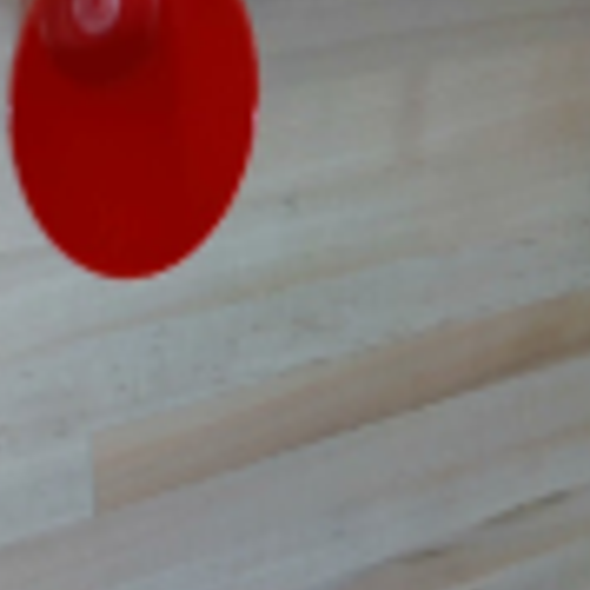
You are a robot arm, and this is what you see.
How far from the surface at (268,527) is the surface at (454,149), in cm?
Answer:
My estimate is 17.4 cm.
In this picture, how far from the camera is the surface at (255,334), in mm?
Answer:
Around 388 mm.
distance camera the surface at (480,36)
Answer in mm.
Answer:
That's 382 mm.
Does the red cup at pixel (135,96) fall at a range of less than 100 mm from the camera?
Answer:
No
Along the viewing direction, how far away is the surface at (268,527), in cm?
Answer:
43.5 cm.
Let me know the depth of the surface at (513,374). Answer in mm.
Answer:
The surface at (513,374) sits about 468 mm away.
